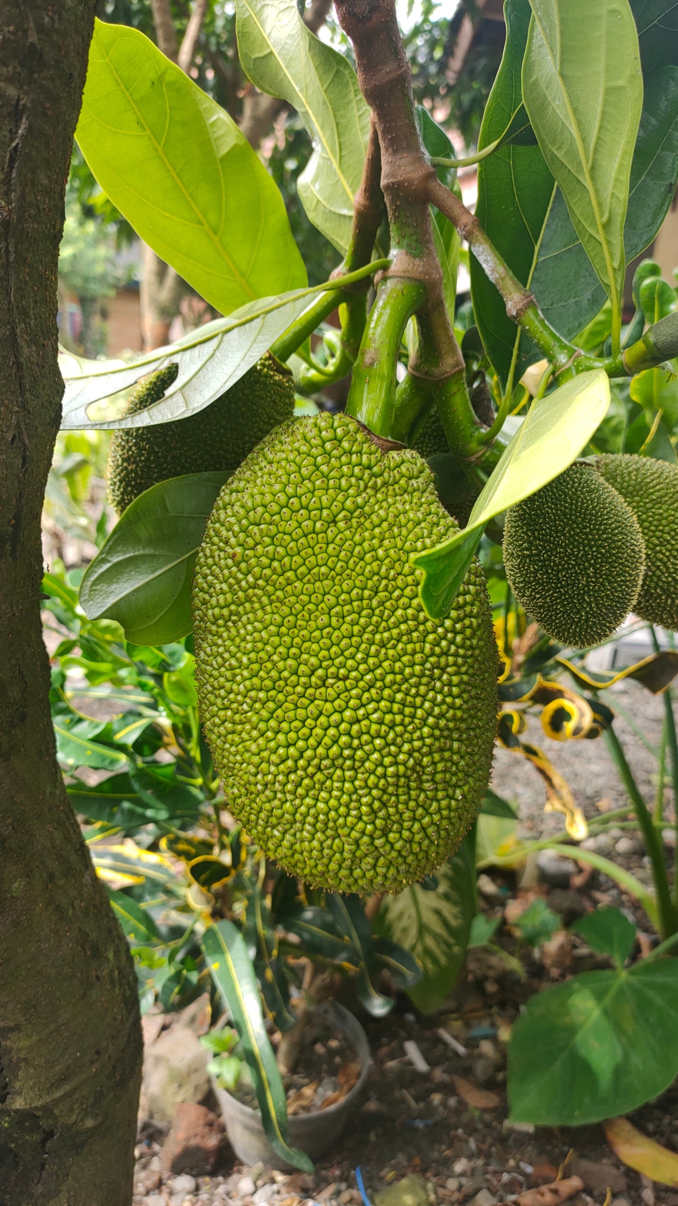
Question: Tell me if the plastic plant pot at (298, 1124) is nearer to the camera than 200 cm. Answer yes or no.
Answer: yes

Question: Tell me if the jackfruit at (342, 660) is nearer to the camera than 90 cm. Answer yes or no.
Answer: yes

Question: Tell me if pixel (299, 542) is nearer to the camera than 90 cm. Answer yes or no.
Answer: yes

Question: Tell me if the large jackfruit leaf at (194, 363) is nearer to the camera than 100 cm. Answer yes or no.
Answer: yes

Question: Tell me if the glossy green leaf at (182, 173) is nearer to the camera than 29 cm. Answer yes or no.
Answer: no

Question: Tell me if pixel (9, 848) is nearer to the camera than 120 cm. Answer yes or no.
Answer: yes

